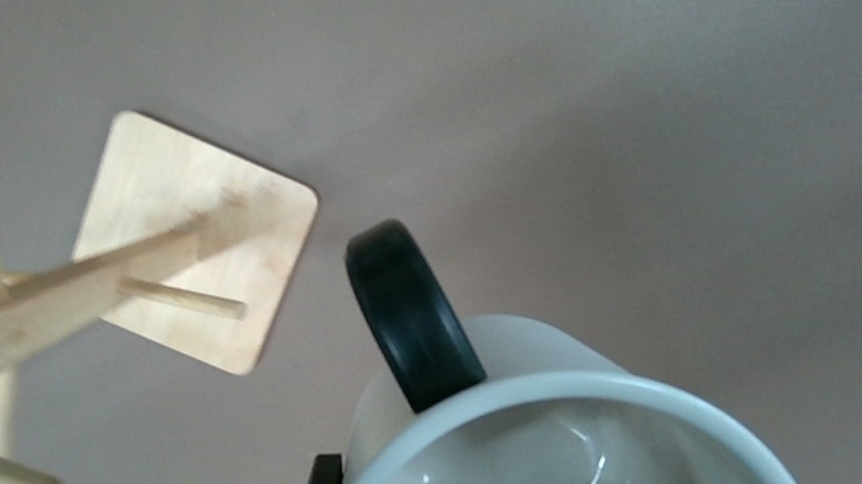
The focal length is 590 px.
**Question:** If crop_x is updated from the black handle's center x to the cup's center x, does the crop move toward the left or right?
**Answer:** Right.

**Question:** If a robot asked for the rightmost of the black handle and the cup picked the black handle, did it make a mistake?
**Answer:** Yes.

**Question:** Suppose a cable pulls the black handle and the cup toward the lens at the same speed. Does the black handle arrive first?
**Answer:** Yes.

